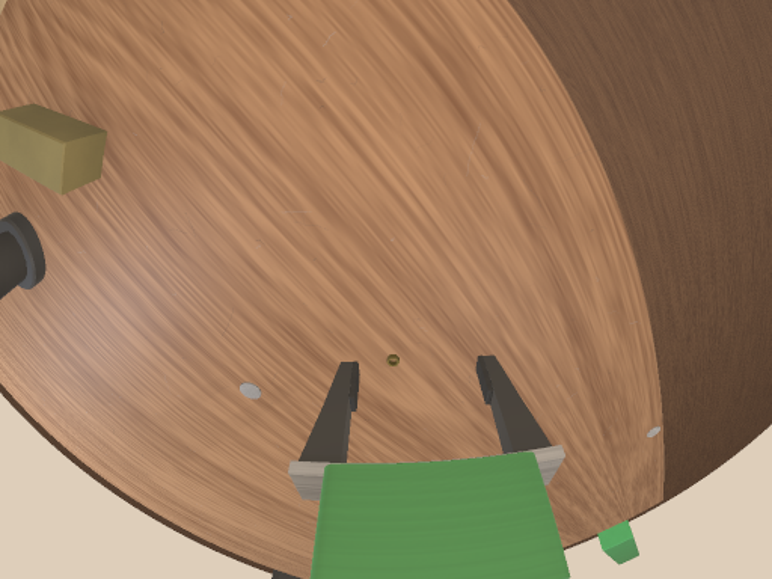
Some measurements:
- left/right shift for the block at pixel (52, 147): Left: 249 millimetres.
- up-down alignment to the block at pixel (52, 147), tool frame: Up: 133 millimetres.
- end effector to the coin at pixel (251, 389) axial: 91 millimetres.
- remaining stroke from the fingertips to the block at pixel (52, 147): 43 millimetres.
